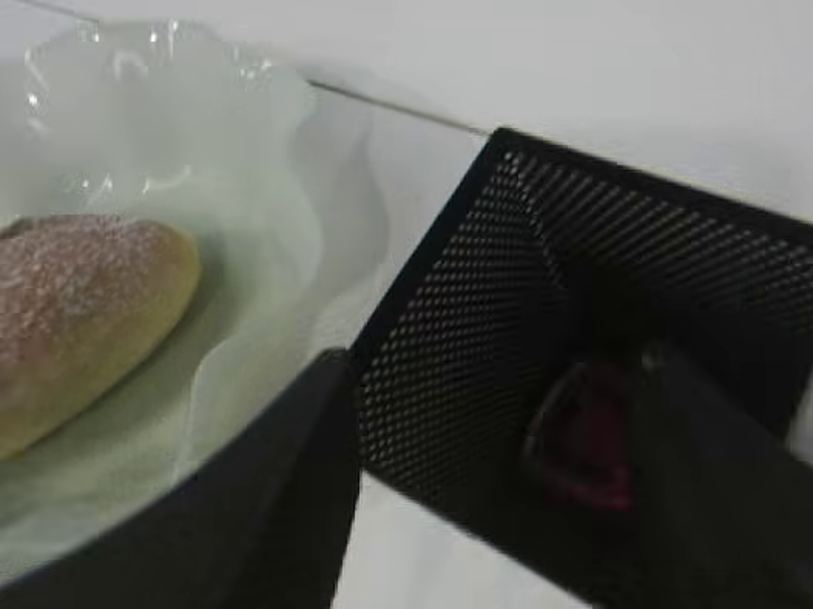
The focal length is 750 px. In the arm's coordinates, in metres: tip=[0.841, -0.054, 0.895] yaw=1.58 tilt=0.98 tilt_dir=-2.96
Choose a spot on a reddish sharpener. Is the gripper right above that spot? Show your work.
Reddish sharpener: at (586, 438)
Going straight down, the gripper lands at: (574, 482)
Offset right in the picture ≈ 0.004 m
Offset up in the picture ≈ 0.011 m
Picture right, in the arm's axes = (cos(yaw), sin(yaw)) = (cos(1.58), sin(1.58)) = (-0.009, 1.000)
Picture up, in the arm's axes = (-sin(yaw), cos(yaw)) = (-1.000, -0.009)
Move = offset right · picture right + offset up · picture up = 0.004 · (-0.009, 1.000) + 0.011 · (-1.000, -0.009) = (-0.011, 0.004) m
Goal = tip + move = (0.841, -0.054) + (-0.011, 0.004) = (0.830, -0.050) m
Length of the move = √((-0.011)² + 0.004²) = 0.012 m
Lined up (within 0.02 m)? 0.012 < 0.02, so yes
